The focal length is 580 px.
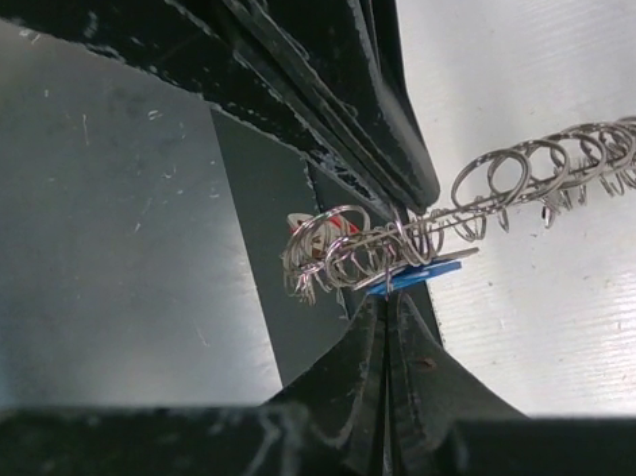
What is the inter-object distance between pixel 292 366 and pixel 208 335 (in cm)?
7.5

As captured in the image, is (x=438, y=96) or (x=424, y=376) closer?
(x=424, y=376)

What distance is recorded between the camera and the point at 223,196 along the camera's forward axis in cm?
44.6

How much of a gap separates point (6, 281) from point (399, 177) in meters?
0.513

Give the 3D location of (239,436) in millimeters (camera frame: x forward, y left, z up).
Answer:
(33, 4, -11)

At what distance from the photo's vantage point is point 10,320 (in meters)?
0.561

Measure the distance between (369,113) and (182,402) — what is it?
40.9 centimetres

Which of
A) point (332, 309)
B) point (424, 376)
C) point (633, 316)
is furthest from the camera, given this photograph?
point (332, 309)

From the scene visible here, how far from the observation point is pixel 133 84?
1.555 feet

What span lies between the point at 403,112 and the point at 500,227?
9.47 inches

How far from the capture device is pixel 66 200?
0.517 m

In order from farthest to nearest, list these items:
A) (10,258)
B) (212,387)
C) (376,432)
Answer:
(10,258)
(212,387)
(376,432)

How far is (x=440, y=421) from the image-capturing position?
0.071 metres

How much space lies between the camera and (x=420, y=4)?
0.366 metres

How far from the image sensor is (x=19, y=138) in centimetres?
53.4

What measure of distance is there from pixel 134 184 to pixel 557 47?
33.1 centimetres

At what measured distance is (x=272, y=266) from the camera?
17.04 inches

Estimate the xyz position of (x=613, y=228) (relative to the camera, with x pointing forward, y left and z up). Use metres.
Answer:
(0.326, -0.175, 0.006)

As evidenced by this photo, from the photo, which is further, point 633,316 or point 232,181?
point 232,181

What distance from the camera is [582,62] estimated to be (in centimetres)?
32.6

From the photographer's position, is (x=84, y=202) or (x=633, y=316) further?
(x=84, y=202)

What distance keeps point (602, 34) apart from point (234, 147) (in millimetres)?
259

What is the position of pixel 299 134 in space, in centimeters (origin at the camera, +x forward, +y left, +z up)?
(13.0, 0.4, 2.3)
